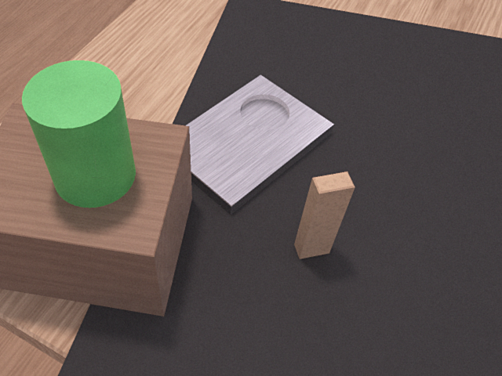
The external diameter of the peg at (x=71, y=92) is 42 mm.
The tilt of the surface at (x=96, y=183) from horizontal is 90 degrees.
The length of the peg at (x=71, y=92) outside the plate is 57 mm.
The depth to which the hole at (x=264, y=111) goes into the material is 5 mm.
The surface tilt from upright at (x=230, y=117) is 90 degrees.
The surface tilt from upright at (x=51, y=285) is 0 degrees.
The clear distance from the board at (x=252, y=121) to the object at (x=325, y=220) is 43 mm.
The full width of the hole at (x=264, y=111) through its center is 36 mm.
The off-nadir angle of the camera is 37 degrees.
